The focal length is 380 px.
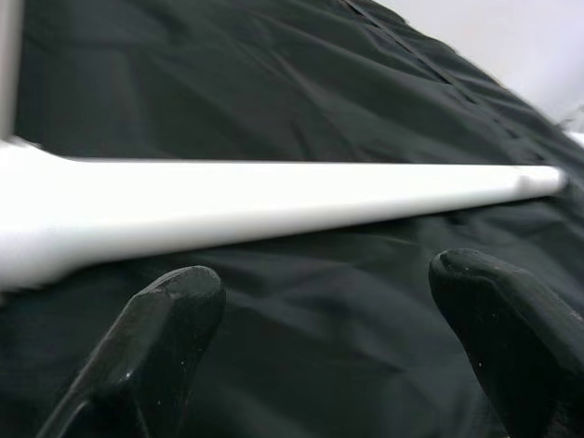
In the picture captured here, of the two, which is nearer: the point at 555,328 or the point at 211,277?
the point at 555,328

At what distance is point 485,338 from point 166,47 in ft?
0.941

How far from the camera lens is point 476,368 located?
0.084 metres

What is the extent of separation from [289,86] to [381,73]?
0.118m

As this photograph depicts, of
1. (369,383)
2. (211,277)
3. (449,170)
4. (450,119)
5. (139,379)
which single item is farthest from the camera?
(450,119)

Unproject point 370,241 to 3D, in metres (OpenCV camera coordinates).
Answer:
(0.043, 0.012, 0.209)

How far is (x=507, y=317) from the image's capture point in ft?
0.232

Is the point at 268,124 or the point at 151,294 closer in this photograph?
the point at 151,294

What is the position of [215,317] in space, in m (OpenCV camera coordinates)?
(-0.019, 0.024, 0.091)

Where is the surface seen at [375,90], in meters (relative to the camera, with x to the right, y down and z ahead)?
(0.077, -0.118, 0.346)

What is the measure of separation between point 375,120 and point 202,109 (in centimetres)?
14.5

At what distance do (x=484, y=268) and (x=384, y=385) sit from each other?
0.093 m

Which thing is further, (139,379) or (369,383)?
(369,383)

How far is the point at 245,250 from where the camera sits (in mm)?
173

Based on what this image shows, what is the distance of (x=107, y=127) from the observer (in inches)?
7.88

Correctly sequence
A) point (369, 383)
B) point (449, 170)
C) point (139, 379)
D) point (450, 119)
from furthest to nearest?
point (450, 119), point (449, 170), point (369, 383), point (139, 379)

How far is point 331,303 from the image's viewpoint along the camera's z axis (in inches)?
6.72

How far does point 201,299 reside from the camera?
8.3cm

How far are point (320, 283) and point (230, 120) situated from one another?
0.126 metres

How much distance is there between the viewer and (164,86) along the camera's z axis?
0.244 meters

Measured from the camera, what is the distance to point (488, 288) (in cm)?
7.6

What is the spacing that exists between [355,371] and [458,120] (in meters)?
0.284

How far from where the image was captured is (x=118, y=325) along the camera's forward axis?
0.229ft
